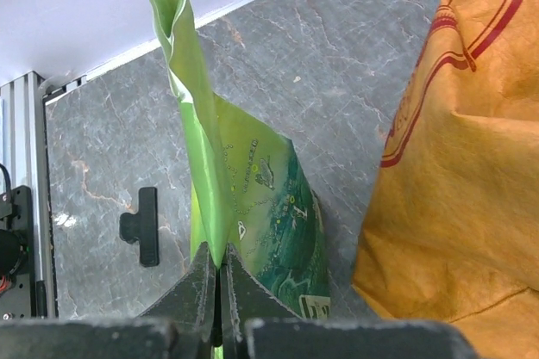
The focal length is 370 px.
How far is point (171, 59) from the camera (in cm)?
10.8
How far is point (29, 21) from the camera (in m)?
0.545
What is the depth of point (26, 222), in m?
0.517
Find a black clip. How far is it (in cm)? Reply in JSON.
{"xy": [137, 228], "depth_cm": 45.7}
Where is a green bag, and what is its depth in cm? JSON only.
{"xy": [256, 213], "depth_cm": 22.1}
